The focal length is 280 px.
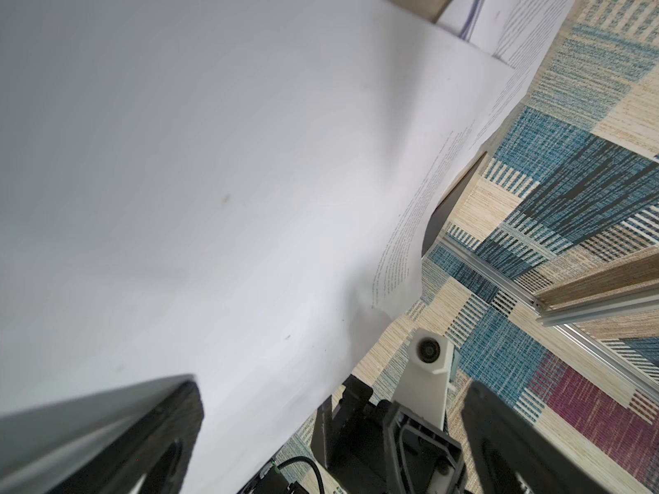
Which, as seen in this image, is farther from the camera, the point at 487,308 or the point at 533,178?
the point at 487,308

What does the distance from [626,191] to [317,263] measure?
642mm

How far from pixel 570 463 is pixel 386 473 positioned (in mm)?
156

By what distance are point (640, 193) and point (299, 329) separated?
64.1 cm

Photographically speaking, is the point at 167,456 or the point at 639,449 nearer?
the point at 167,456

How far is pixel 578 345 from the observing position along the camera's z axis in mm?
842

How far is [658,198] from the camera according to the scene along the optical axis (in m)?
0.44

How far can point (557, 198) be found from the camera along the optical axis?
574 millimetres

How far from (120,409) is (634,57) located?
580 millimetres

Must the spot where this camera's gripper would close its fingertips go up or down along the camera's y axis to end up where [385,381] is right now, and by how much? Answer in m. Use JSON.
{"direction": "down", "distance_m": 0.345}

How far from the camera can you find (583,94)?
0.41m

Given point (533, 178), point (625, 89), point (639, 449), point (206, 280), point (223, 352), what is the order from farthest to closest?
point (639, 449) > point (533, 178) > point (625, 89) > point (223, 352) > point (206, 280)

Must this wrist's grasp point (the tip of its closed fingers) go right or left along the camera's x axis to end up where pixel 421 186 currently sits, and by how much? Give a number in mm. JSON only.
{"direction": "right", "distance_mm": 48}

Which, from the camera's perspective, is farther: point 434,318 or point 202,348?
point 434,318

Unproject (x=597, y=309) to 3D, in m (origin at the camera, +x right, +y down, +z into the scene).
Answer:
(0.667, 0.144, 0.679)

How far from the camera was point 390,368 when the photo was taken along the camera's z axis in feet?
2.90

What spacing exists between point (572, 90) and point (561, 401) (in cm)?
80.7

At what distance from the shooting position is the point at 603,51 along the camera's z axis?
356 millimetres

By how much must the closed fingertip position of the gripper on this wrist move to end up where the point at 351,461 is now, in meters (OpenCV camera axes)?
(0.016, 0.107, 0.123)

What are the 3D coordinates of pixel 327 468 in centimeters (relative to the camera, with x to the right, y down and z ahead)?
(-0.1, 15.9, 21.6)

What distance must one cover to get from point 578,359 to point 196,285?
113.9 centimetres

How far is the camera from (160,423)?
0.08 meters

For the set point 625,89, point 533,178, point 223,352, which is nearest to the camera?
point 223,352

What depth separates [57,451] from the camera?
0.06m

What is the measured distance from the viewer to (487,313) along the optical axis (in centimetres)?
90.2

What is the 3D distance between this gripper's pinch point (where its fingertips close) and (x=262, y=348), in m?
0.03

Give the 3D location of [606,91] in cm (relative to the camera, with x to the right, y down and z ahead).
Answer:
(40.0, -20.9, 38.6)
